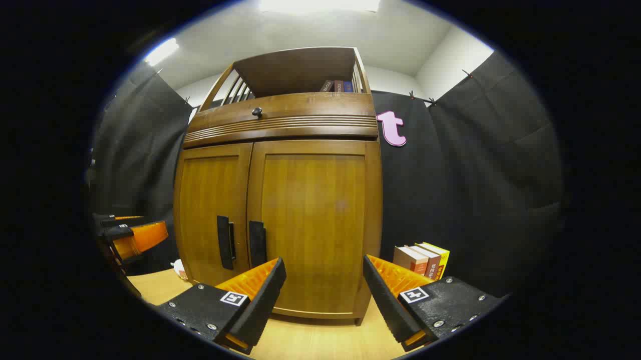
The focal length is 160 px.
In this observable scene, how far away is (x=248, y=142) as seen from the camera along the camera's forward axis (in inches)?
14.59

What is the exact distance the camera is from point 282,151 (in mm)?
345

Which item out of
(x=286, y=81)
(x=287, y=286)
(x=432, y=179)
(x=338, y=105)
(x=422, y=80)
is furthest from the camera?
(x=422, y=80)

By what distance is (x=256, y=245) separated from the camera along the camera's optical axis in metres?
0.288

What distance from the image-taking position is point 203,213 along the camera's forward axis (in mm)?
348

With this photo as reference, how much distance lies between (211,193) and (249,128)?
0.222 metres

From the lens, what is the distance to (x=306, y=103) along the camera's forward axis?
0.371 m

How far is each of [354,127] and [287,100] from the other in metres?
0.208

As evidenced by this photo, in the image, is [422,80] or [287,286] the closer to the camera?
[287,286]

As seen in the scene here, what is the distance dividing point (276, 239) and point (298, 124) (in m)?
0.304

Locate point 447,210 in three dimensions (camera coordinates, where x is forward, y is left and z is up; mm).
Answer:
(797, -823, -200)

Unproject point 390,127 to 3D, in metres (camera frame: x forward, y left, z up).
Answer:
(0.932, -0.456, 0.421)

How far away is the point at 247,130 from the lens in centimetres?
36.6

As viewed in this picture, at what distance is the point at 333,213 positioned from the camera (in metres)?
0.316

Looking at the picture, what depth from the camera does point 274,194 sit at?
33.5 centimetres

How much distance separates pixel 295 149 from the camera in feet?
1.126

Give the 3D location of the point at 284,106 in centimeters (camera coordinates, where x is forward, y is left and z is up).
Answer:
(37.3, 10.0, 23.5)

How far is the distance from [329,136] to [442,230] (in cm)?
98.4

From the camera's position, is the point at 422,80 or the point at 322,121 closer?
the point at 322,121

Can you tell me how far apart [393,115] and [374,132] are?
828mm

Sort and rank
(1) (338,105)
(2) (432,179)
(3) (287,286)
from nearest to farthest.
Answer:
(3) (287,286) → (1) (338,105) → (2) (432,179)

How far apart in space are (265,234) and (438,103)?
146.2 centimetres
